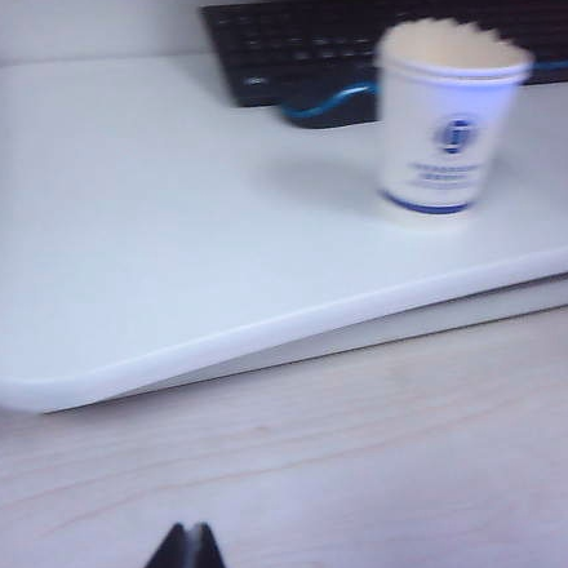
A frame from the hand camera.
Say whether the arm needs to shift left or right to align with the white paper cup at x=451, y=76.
Right

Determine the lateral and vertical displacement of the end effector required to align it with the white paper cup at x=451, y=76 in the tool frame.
Right: 99 mm; up: 40 mm

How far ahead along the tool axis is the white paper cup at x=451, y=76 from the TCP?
About 225 mm

